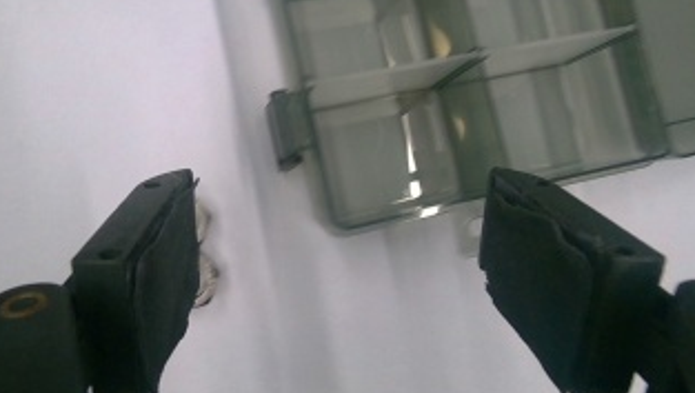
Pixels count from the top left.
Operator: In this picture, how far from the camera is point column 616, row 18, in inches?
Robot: Point column 616, row 18 sits about 7.6 in away.
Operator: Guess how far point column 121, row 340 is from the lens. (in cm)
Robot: It's roughly 6.1 cm from the lens.
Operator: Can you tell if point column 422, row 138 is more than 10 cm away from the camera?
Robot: Yes
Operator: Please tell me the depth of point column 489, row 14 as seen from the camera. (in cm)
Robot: About 21.9 cm from the camera.
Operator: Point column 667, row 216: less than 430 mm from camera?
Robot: Yes
